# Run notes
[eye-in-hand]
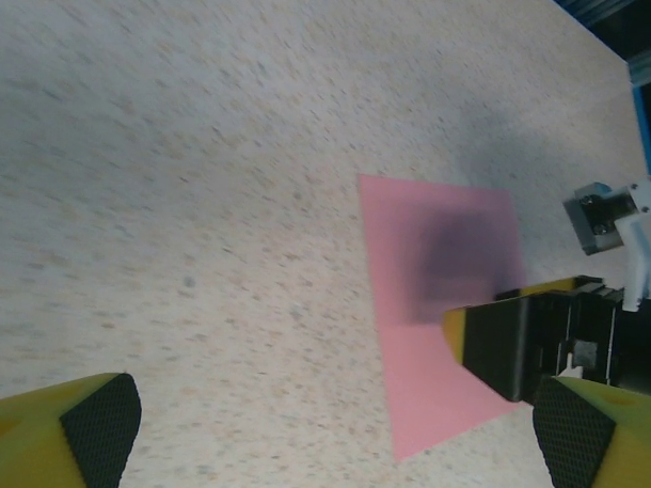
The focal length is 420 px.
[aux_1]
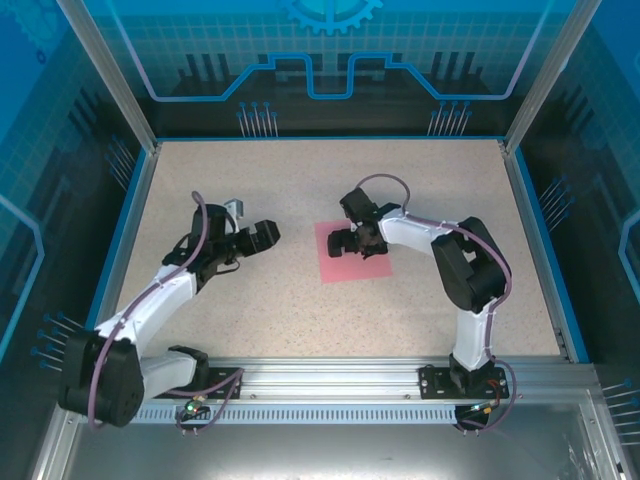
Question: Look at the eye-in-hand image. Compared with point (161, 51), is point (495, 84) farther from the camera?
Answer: Yes

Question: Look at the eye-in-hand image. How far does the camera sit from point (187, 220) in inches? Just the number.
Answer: 8.5

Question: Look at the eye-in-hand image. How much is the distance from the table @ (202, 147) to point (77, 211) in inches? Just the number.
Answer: 2.8

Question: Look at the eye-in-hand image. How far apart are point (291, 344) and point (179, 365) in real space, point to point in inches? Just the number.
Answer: 2.5

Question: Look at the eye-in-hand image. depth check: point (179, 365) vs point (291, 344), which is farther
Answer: point (291, 344)

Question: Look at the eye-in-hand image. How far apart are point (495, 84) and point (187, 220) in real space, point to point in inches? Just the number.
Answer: 14.0

